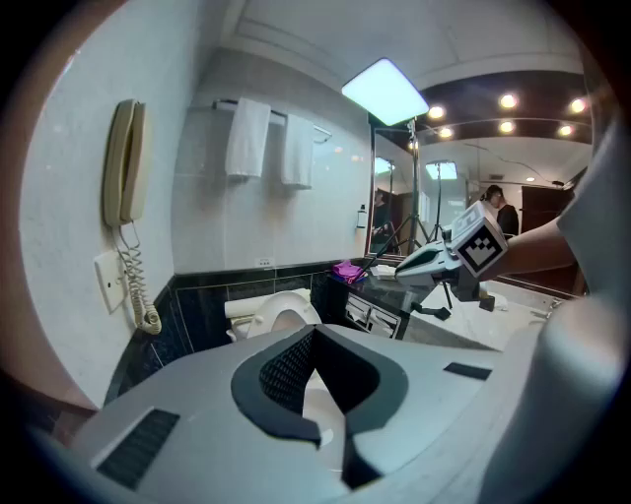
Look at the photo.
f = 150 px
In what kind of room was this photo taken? The photo was taken in a bathroom.
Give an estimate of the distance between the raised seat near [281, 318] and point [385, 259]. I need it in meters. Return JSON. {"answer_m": 0.870}
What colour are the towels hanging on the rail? White.
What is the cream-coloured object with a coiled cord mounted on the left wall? It is a wall-mounted telephone handset.
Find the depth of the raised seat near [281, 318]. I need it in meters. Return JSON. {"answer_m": 0.576}
